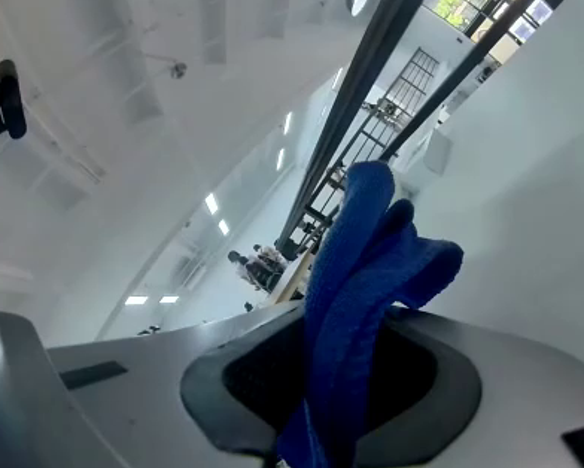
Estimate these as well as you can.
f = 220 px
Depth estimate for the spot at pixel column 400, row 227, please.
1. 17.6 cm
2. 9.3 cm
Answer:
2
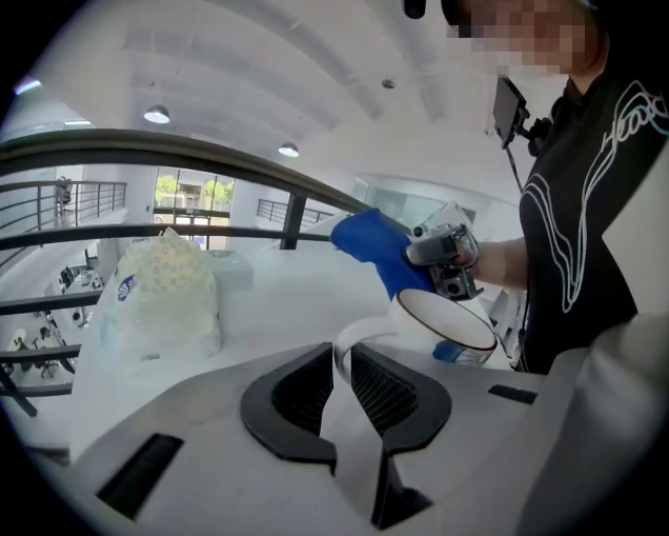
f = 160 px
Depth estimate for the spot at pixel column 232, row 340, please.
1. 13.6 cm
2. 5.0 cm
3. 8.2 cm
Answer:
1
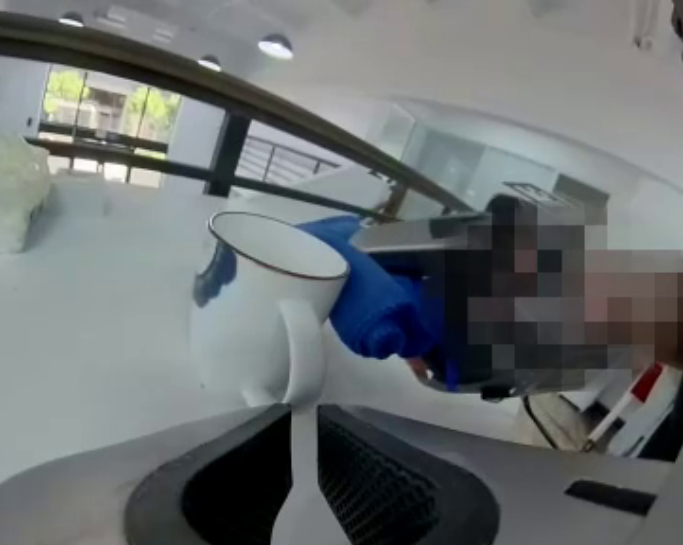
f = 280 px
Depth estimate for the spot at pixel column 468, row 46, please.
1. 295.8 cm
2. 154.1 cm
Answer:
1
